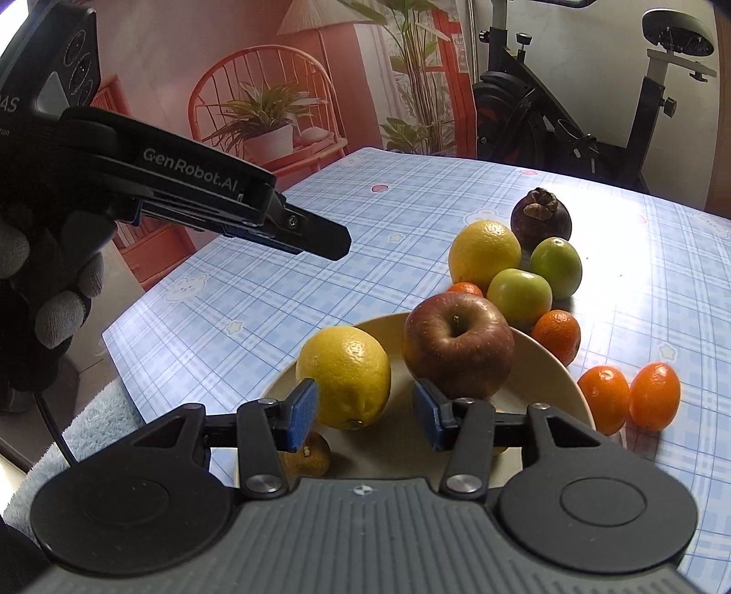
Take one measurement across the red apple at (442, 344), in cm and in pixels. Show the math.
Physical size ≈ 6.1 cm
Opposite edges: (401, 343), (515, 346)
Size in pixels = √((515 - 401)² + (346 - 343)²) = 114 px
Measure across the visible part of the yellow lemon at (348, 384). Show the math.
Physical size ≈ 6.0 cm
Opposite edges: (324, 328), (367, 426)
Size in pixels = √((367 - 324)² + (426 - 328)²) = 107 px
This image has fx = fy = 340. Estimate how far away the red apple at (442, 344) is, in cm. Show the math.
Depth = focal length × physical size / size in pixels = 340 × 6.1 / 114 = 18.2 cm
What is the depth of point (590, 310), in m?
0.23
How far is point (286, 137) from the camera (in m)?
0.86
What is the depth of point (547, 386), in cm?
17.4
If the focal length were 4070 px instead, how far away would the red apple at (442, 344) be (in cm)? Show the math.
Depth = focal length × physical size / size in pixels = 4070 × 6.1 / 114 = 217.8 cm
